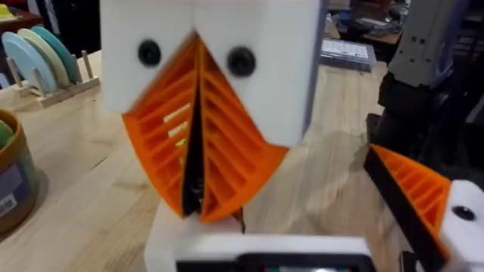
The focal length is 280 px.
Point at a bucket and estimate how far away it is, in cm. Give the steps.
Pixel: (19, 183)
Endpoints: (18, 122), (18, 224)
Size in the image = 224 − 122 = 102 px
True size ≈ 11.2 cm
Distance = focal length × true size / size in the image = 280 × 11.2 / 102 = 30.7 cm
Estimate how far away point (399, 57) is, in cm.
40.0
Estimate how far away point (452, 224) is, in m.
0.132
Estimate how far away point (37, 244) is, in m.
0.290
